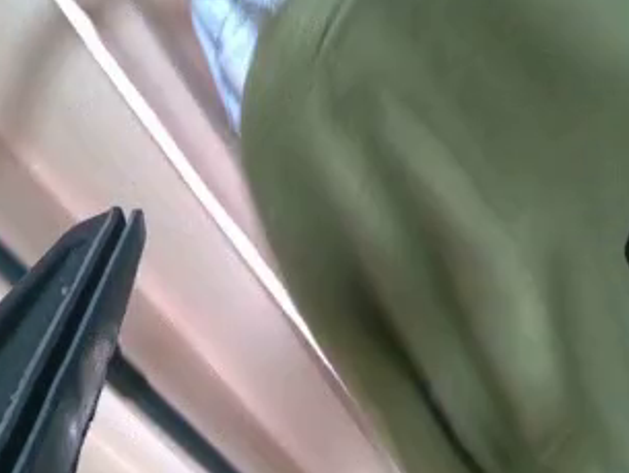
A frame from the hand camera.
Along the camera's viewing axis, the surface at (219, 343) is 84.5 cm out.
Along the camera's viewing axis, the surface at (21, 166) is 66.8 cm out.
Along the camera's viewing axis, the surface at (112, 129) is 65.7 cm out.
